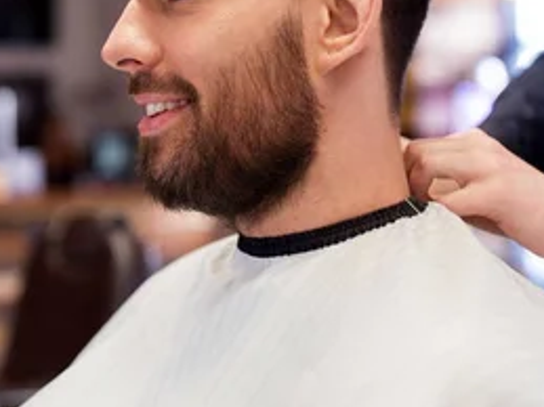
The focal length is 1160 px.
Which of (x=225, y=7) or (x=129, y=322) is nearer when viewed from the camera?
(x=225, y=7)

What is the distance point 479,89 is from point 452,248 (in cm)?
655

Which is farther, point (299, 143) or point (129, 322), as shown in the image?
point (129, 322)

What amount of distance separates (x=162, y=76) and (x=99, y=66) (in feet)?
25.0

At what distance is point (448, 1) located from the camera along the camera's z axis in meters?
8.06

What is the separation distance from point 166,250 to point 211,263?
4960 mm

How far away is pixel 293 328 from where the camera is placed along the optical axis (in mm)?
1057

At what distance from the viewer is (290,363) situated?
1.03 m

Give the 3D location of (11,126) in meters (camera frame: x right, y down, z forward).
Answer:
(-1.86, -0.55, 8.24)

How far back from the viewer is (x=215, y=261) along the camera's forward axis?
1259 millimetres

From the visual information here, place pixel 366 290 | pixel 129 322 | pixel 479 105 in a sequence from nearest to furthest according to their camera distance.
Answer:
1. pixel 366 290
2. pixel 129 322
3. pixel 479 105

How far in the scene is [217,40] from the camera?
1068 millimetres

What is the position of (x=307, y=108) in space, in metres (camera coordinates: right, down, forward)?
(0.03, -0.09, 1.09)

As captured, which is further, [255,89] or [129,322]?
[129,322]

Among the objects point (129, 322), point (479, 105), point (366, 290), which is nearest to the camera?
point (366, 290)

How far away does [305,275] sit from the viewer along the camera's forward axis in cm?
108

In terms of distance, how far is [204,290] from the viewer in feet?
4.01

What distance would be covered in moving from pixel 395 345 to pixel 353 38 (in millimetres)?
304

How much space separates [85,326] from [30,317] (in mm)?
212

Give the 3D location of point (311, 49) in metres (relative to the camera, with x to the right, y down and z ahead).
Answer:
(0.04, -0.14, 1.09)

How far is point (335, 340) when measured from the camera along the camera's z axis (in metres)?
1.01

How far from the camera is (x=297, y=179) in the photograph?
1100 millimetres

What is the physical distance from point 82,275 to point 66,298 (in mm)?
76
